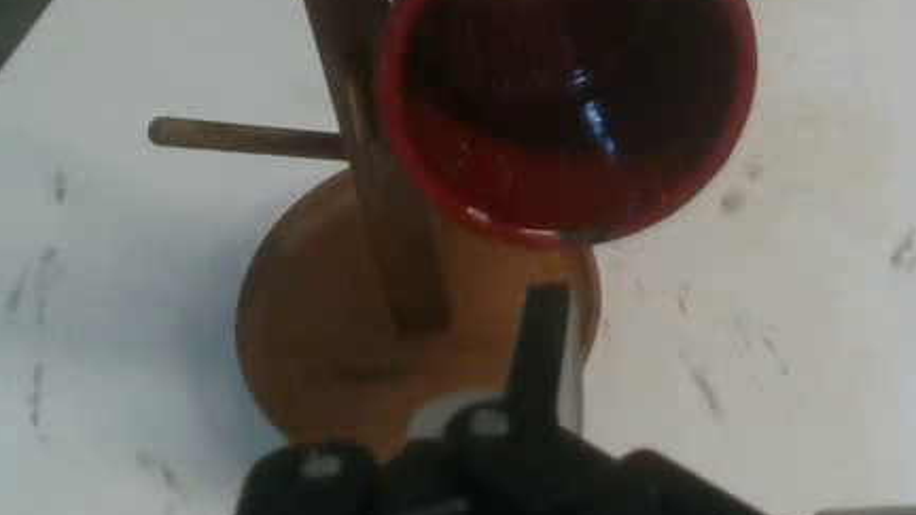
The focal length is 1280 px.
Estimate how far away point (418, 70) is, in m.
0.375
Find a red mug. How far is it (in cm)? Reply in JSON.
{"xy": [569, 49], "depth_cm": 40.6}
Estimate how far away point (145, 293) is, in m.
0.560
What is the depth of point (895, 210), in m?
0.589
